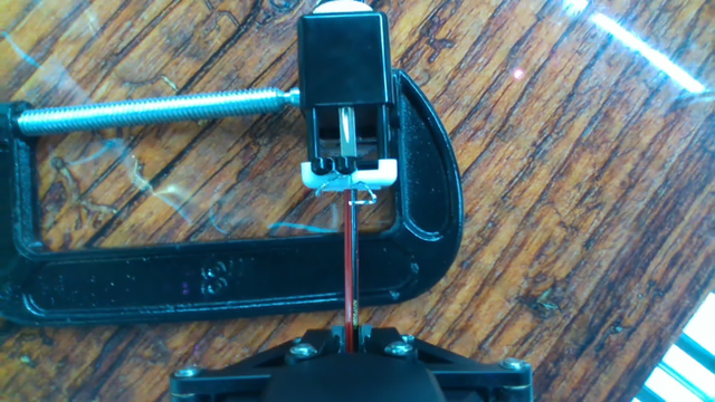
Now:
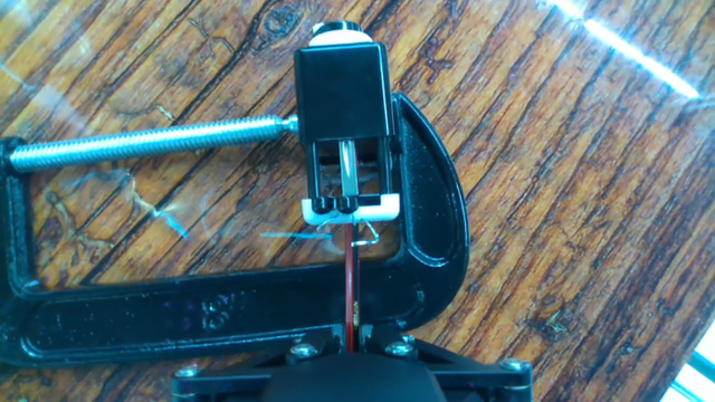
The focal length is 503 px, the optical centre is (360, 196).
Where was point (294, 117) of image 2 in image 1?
[295, 90]
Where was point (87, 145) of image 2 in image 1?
[93, 111]
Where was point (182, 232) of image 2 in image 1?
[183, 201]
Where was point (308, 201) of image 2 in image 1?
[308, 164]
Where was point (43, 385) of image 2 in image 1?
[44, 344]
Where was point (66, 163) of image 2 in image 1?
[72, 128]
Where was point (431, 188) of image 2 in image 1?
[428, 164]
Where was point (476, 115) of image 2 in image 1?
[475, 95]
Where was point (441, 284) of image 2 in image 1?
[435, 258]
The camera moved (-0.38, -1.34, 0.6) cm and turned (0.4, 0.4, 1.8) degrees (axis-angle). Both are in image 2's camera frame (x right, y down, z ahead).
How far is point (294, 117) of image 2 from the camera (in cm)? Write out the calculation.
Same point in image 1: (295, 90)
Lens distortion: small
With the camera's turn undone = (295, 90) rotated by (-0.4, -0.4, -1.8) degrees = (288, 96)
Parallax in y = 96 - 117 = -21 px
Pixels from centre = 96 - 196 = -100 px
Depth = (focal length * move down - pixels from centre * move ahead) / parallax = (503 * (-1.34) - (-100) * 0.6) / (-21) = (-674.02 - (-60)) / (-21) = -614.02 / (-21) = 29.2 cm
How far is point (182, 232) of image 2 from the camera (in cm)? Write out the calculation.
Same point in image 1: (183, 201)
Lens distortion: small
With the camera's turn undone = (183, 201) rotated by (-0.4, -0.4, -1.8) degrees = (179, 210)
Parallax in y = 210 - 232 = -22 px
Pixels from centre = 210 - 196 = 14 px
Depth = (focal length * move down - pixels from centre * move ahead) / parallax = (503 * (-1.34) - 14 * 0.6) / (-22) = (-674.02 - 8.4) / (-22) = -682.42 / (-22) = 31.0 cm
